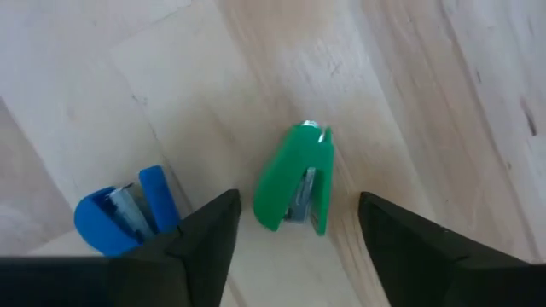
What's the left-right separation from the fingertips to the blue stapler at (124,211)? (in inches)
2.4 to the left

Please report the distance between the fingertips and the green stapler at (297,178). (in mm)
24

